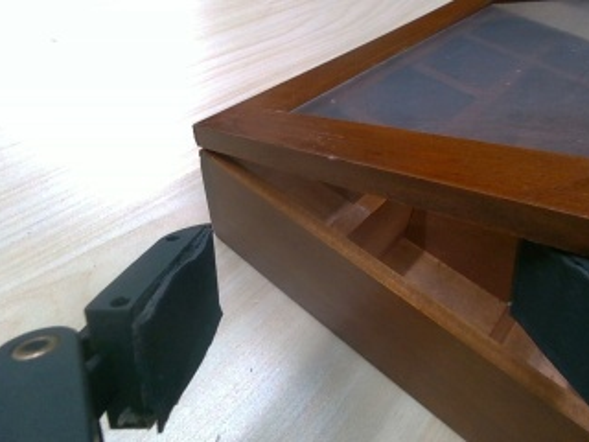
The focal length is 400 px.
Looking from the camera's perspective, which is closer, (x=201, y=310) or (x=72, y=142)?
(x=201, y=310)

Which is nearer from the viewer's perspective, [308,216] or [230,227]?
[308,216]

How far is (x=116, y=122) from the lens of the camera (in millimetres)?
257

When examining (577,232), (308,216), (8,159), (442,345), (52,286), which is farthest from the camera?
(8,159)

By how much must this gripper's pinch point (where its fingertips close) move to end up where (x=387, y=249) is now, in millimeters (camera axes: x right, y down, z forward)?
(26, 6, 76)

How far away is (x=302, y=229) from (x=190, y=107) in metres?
0.170

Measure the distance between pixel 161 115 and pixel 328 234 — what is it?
0.177 m

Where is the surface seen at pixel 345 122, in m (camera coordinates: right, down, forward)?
(0.017, -0.032, 0.129)

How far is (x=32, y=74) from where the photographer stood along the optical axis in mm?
289

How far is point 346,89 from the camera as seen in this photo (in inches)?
7.61

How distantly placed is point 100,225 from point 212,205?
6.2cm

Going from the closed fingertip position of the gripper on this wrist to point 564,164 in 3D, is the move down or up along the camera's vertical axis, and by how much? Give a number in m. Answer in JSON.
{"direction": "up", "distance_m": 0.020}

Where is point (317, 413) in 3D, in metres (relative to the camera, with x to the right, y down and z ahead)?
(0.009, 0.070, 0.145)

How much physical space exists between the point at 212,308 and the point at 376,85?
148 mm

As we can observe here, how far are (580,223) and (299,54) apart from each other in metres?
0.297

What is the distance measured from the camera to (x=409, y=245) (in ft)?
0.638

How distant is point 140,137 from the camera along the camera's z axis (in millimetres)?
248

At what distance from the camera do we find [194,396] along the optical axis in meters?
0.149

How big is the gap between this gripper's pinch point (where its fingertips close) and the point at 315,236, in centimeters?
2.5

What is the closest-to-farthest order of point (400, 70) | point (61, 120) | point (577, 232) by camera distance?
point (577, 232)
point (400, 70)
point (61, 120)

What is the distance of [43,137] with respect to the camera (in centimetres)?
24.5

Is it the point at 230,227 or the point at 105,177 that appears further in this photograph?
the point at 105,177

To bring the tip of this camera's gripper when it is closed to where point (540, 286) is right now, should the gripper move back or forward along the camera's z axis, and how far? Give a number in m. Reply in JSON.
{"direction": "back", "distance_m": 0.034}

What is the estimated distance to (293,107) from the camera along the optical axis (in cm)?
17.8

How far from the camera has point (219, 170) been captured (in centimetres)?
15.9

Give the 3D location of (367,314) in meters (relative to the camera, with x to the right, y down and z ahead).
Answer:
(0.025, 0.032, 0.138)

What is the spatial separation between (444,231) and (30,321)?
178 mm
